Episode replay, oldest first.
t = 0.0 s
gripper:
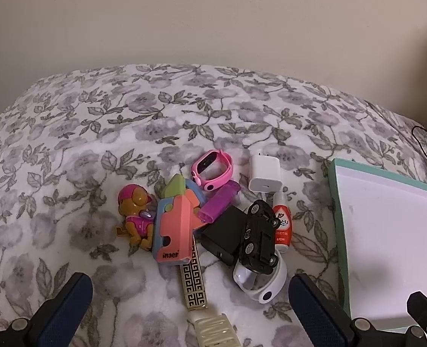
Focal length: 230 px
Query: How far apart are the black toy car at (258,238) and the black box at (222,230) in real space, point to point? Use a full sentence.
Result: As the crow flies, the black toy car at (258,238) to the black box at (222,230) is 44mm.
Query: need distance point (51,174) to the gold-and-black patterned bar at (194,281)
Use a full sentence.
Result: As the crow flies, point (51,174) to the gold-and-black patterned bar at (194,281) is 290mm.
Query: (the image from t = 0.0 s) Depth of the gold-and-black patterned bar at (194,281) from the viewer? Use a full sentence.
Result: The z-distance from the camera to the gold-and-black patterned bar at (194,281) is 208mm.
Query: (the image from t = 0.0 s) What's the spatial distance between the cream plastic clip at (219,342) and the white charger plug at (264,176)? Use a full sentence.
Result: The distance separating the cream plastic clip at (219,342) and the white charger plug at (264,176) is roughly 196mm.
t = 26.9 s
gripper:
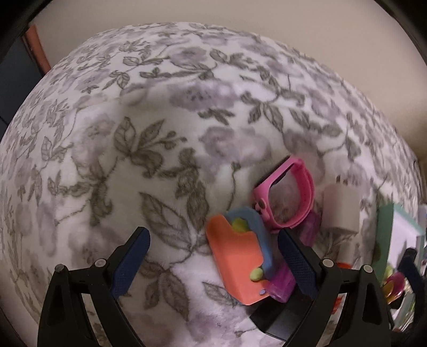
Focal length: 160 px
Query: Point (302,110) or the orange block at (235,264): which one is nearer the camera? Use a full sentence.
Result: Of point (302,110) and the orange block at (235,264), the camera is closer to the orange block at (235,264).
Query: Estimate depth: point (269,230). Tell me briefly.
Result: Point (269,230) is at a depth of 122mm.
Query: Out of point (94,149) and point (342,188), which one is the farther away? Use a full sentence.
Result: Between point (94,149) and point (342,188), the greater distance from the camera belongs to point (94,149).
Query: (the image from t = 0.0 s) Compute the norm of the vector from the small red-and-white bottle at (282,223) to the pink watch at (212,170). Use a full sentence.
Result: In the real scene, the small red-and-white bottle at (282,223) and the pink watch at (212,170) are separated by 123mm, point to point.
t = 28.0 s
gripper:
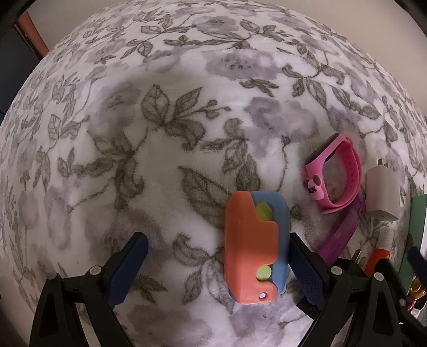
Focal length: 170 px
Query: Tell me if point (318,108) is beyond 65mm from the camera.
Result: Yes.
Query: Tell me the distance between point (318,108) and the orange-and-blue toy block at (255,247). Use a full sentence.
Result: In the real scene, point (318,108) and the orange-and-blue toy block at (255,247) are separated by 140mm, point to point.
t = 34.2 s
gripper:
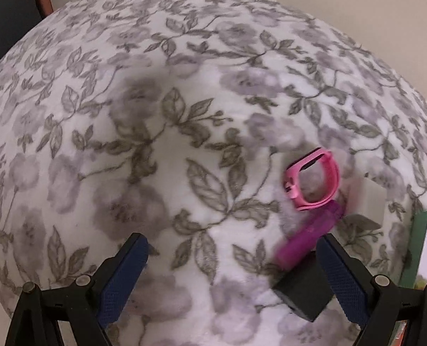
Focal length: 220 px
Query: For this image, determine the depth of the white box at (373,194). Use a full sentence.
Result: The camera sees the white box at (373,194) at a depth of 170mm.
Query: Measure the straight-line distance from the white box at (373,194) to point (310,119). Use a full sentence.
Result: Going straight from the white box at (373,194) to point (310,119) covers 110mm.
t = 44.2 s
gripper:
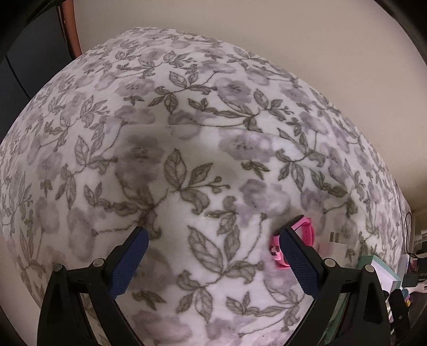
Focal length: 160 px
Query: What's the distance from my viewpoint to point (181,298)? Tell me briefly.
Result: Measured from the camera, point (181,298) is 137mm away.
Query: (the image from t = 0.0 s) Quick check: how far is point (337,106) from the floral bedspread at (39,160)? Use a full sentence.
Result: A straight line from point (337,106) to the floral bedspread at (39,160) would be 615mm long.
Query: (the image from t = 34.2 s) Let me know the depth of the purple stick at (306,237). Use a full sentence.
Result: The purple stick at (306,237) lies at roughly 170mm from the camera.
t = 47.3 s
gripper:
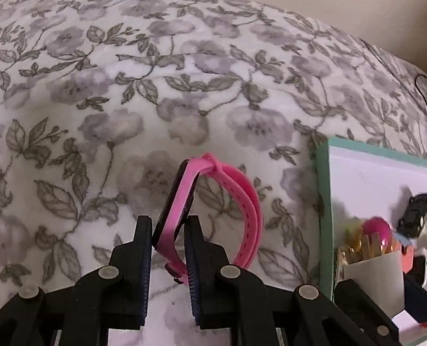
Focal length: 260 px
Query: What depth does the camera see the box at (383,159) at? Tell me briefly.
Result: The camera depth at the box at (383,159) is 274mm.
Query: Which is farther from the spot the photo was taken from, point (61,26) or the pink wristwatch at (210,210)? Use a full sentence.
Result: For point (61,26) versus the pink wristwatch at (210,210), the deeper object is point (61,26).
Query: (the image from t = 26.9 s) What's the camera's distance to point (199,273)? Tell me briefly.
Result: Measured from the camera, point (199,273) is 112mm away.
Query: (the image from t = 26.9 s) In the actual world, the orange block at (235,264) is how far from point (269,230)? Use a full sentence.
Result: The Euclidean distance from the orange block at (235,264) to point (269,230) measures 42mm.
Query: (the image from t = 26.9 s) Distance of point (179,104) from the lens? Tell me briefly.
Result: The depth of point (179,104) is 158mm.
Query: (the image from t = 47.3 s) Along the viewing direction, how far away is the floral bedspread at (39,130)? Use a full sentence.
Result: The z-distance from the camera to the floral bedspread at (39,130) is 226mm.
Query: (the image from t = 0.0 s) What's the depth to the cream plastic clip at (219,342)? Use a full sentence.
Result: Along the camera's viewing axis, the cream plastic clip at (219,342) is 145mm out.
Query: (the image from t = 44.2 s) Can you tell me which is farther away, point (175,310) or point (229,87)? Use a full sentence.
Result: Out of point (175,310) and point (229,87), the one further from the camera is point (229,87).
